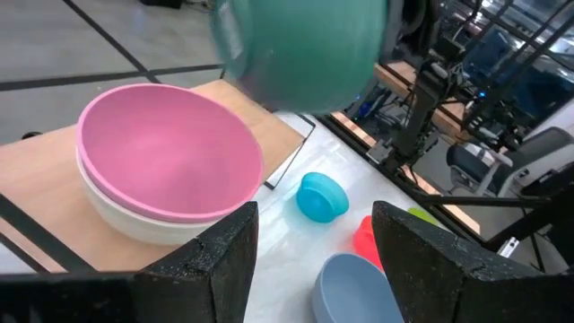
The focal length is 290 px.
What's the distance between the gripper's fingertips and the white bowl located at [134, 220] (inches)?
My estimate: 6.1 inches.
